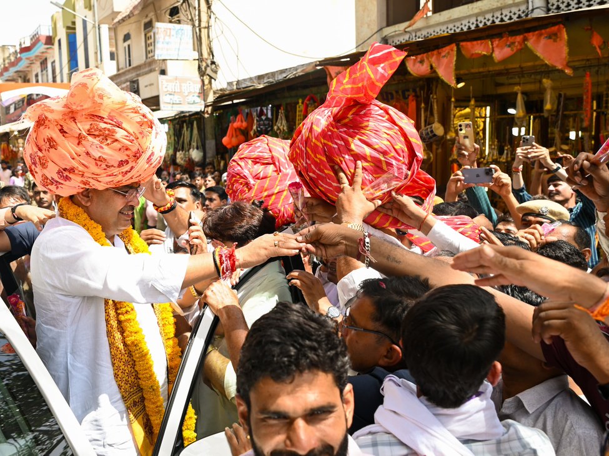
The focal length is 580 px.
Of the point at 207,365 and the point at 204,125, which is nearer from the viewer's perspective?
the point at 207,365

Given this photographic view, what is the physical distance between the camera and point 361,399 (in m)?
1.94

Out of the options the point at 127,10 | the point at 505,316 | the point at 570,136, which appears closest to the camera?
the point at 505,316

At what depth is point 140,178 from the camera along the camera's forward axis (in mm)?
2380

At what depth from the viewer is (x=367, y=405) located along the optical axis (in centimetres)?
194

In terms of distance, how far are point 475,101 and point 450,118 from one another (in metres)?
0.45

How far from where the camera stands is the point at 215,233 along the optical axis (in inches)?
115

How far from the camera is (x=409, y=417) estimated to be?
1.67 metres

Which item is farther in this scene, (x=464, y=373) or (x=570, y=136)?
(x=570, y=136)

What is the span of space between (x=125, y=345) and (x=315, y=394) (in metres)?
1.05

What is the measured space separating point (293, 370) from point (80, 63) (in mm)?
34583

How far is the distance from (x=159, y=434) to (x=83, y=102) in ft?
4.16

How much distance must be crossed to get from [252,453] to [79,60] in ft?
113

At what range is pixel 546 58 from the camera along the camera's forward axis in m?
6.35

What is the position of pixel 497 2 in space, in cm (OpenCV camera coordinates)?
(274, -322, 844)

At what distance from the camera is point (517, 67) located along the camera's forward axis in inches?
328

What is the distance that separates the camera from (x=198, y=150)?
54.3 ft

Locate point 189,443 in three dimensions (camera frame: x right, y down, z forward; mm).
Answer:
(-427, 802, 2152)

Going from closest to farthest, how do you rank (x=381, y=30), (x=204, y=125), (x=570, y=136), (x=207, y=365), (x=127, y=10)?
(x=207, y=365) → (x=570, y=136) → (x=381, y=30) → (x=204, y=125) → (x=127, y=10)

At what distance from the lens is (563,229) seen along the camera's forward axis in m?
4.10

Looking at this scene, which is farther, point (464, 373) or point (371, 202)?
point (371, 202)

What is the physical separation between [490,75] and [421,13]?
1.43 m

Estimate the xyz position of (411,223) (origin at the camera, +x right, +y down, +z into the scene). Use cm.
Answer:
(51, -2, 282)
